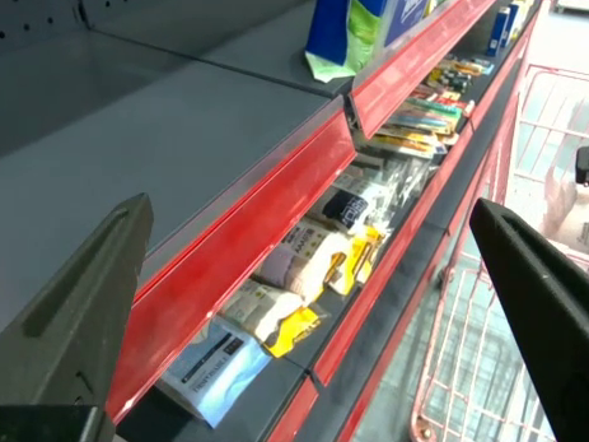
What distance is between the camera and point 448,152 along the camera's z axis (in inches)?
39.87

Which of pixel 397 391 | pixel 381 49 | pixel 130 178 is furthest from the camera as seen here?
pixel 397 391

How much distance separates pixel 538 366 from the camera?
0.097m

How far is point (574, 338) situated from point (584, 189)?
52.0 cm

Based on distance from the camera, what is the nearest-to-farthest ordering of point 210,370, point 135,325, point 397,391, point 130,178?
point 135,325 → point 130,178 → point 210,370 → point 397,391

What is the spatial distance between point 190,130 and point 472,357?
1.151 metres

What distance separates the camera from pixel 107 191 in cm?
24.2

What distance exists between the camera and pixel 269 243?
263 millimetres

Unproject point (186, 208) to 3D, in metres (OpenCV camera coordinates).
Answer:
(-0.059, -0.007, 0.227)

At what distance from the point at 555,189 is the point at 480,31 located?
3.403 feet

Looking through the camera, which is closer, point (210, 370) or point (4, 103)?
point (4, 103)

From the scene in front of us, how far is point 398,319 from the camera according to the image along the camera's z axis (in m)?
1.126

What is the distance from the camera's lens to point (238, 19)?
465mm

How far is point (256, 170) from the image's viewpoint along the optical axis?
0.255 metres

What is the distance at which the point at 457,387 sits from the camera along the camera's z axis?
3.655 feet

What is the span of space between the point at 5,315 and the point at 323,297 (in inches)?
21.75

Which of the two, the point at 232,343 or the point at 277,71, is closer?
the point at 277,71

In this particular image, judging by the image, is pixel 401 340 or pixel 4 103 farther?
pixel 401 340

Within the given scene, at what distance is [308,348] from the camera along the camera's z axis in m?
0.640

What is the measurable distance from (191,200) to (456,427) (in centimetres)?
106.6

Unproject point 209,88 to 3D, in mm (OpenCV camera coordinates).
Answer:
(-69, -107, 338)

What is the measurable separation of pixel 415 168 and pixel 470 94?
457 millimetres

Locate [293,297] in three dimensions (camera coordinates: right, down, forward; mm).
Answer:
(-2, 121, 662)
